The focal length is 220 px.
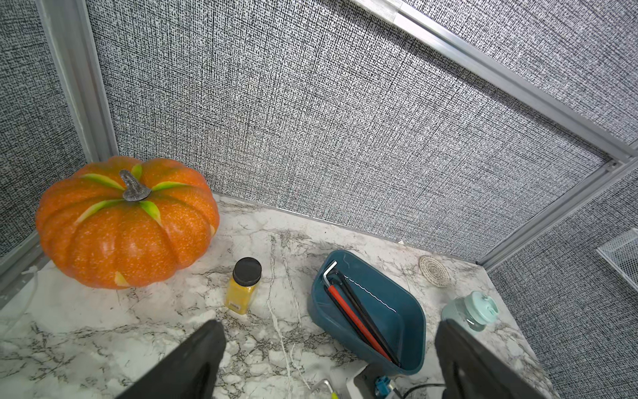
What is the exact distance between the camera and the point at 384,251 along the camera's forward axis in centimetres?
65.9

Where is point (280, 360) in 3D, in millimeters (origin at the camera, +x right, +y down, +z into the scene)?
(-76, 249, 376)

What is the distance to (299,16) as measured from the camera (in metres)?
0.395

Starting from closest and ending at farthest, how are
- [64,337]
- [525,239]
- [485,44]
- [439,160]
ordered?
[64,337]
[485,44]
[439,160]
[525,239]

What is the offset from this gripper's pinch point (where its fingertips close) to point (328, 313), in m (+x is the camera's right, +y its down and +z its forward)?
(0.005, 0.163, 0.367)

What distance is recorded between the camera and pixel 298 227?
1.936ft

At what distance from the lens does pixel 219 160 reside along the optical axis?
55.0cm

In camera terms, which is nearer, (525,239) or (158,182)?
(158,182)

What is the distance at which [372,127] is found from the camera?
20.56 inches

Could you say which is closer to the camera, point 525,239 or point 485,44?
point 485,44

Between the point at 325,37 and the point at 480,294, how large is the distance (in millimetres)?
621

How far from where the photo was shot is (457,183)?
2.067 feet

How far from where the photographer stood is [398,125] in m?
0.523

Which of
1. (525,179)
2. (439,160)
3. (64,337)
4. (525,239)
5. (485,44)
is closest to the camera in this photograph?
(64,337)

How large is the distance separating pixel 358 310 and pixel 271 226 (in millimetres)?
271

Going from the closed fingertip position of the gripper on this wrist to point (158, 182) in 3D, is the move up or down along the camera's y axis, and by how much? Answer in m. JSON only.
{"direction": "up", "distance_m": 0.082}

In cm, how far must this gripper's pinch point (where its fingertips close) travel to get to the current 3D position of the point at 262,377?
34.5

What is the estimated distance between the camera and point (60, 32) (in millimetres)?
346

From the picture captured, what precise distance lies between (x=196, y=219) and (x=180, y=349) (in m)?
0.327

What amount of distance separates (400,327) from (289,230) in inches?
13.19

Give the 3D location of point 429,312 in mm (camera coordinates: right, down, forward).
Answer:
(264, 260, 568)

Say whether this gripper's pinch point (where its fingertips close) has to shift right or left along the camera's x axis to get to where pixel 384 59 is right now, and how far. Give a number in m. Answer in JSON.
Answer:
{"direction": "right", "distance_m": 0.116}

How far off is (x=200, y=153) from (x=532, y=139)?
824 millimetres

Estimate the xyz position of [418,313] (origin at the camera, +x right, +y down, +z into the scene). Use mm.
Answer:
(201, 223, 484)

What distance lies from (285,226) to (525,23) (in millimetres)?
622

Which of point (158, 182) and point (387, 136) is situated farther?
point (387, 136)

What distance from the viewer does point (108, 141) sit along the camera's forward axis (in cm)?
47.3
